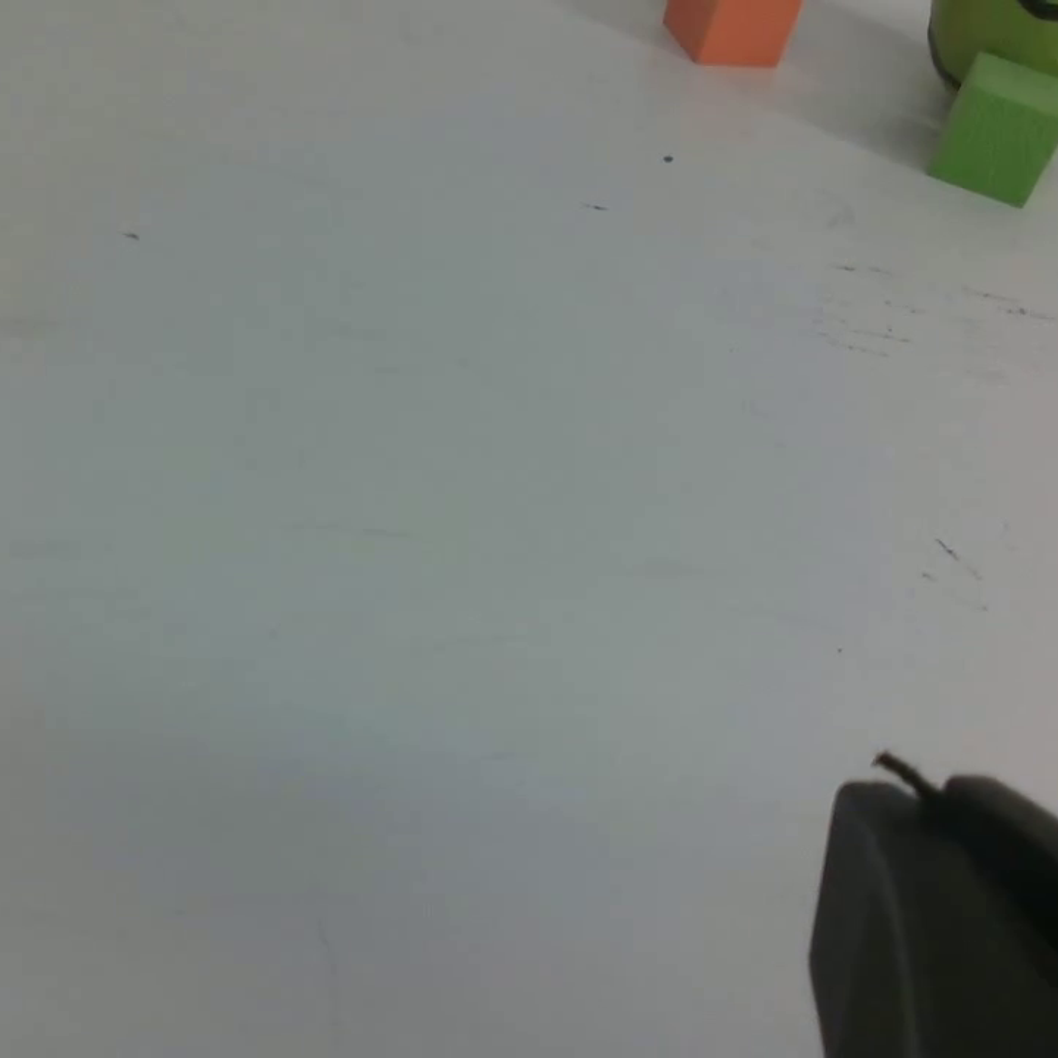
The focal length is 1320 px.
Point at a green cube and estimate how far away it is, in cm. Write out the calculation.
Location: (1002, 130)
Edges: (948, 110), (1055, 150)
Size in pixels = sqrt((1055 - 948)^2 + (150 - 110)^2) = 114 px
True size ≈ 3.9 cm
Depth = focal length * true size / size in pixels = 1320 * 3.9 / 114 = 45.2 cm
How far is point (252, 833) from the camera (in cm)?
22.8
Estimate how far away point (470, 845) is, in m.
0.23
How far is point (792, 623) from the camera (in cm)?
29.4
